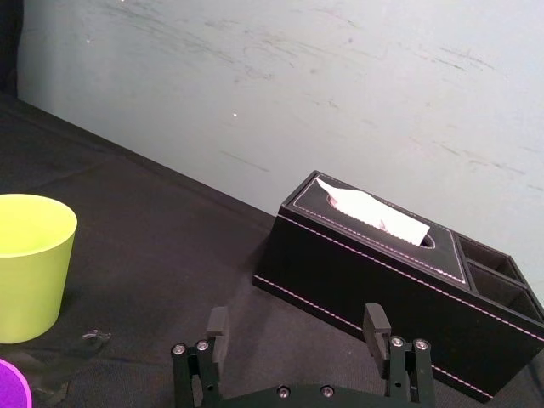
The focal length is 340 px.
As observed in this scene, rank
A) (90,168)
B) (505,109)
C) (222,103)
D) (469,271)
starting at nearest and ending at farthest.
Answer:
(469,271)
(90,168)
(505,109)
(222,103)

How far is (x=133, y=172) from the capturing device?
455 mm

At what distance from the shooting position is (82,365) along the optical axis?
219 millimetres

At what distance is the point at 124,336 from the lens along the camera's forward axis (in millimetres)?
246

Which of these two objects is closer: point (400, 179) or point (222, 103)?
point (400, 179)

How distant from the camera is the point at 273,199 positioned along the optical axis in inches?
29.78

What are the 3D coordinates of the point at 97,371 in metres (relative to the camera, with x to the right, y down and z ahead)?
(-0.117, 0.107, 0.218)

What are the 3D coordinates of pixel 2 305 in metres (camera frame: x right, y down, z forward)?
(-0.159, 0.056, 0.193)

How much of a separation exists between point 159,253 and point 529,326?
1.077ft

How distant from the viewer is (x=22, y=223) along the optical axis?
0.735 ft

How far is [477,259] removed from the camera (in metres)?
0.368

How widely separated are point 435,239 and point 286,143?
425mm

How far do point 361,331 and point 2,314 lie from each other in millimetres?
275

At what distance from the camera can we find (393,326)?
0.300 metres

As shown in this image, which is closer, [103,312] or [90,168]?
[103,312]

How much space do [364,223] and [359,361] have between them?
0.409ft

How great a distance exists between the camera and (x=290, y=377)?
0.852 ft

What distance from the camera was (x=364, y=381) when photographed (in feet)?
0.914

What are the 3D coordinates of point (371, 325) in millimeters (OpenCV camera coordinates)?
(47, 56, 162)

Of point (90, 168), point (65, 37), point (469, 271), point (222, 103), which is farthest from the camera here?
point (65, 37)

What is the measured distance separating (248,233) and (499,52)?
1.607 ft

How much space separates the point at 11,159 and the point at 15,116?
0.143 m

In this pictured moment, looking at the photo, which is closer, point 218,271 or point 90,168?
point 218,271
